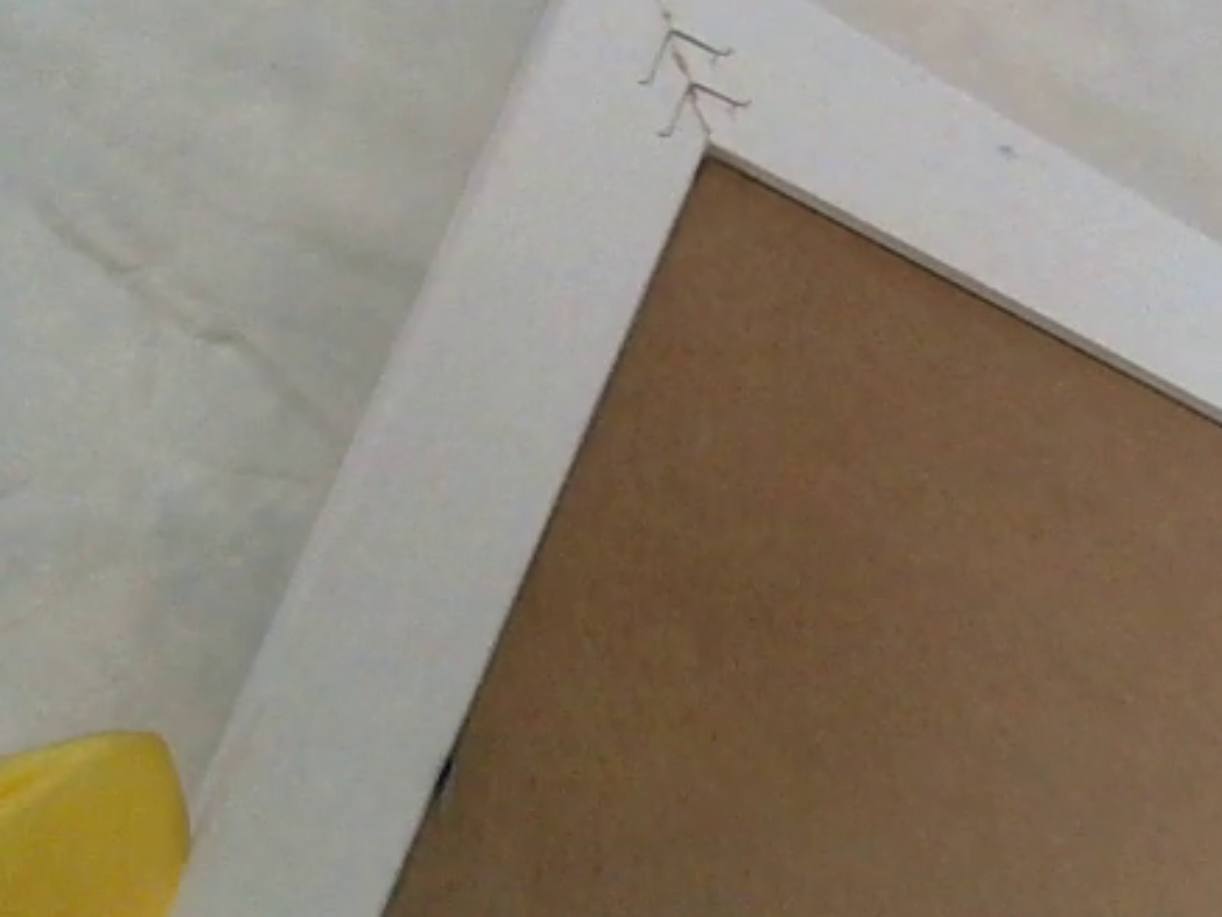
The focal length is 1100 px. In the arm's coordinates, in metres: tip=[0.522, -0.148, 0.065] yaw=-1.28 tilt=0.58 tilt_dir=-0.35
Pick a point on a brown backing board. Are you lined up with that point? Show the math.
Brown backing board: pixel (921, 650)
Going straight down, the gripper lands at: (623, 689)
Gap right in the picture ≈ 0.039 m
Gap up in the picture ≈ 0.000 m
Picture right, in the arm's axes = (cos(yaw), sin(yaw)) = (cos(-1.28), sin(-1.28)) = (0.287, -0.958)
Picture up, in the arm's axes = (-sin(yaw), cos(yaw)) = (0.958, 0.287)
Move = gap right × picture right + gap up × picture up = 0.039 × (0.287, -0.958) + 0.000 × (0.958, 0.287) = (0.011, -0.037) m
Goal = tip + move = (0.522, -0.148) + (0.011, -0.037) = (0.533, -0.185) m
Length of the move = √(0.011² + (-0.037)²) = 0.039 m
Lined up (within 0.02 m)? 0.039 ≥ 0.02, so no
